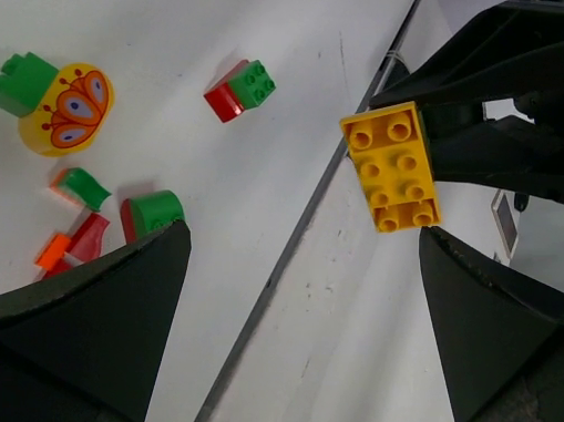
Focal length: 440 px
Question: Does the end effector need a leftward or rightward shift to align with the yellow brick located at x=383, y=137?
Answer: right

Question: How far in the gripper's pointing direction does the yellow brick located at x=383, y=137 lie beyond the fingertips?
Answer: 4.9 centimetres

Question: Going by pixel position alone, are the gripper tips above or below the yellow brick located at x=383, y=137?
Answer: below

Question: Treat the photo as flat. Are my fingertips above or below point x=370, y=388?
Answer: above

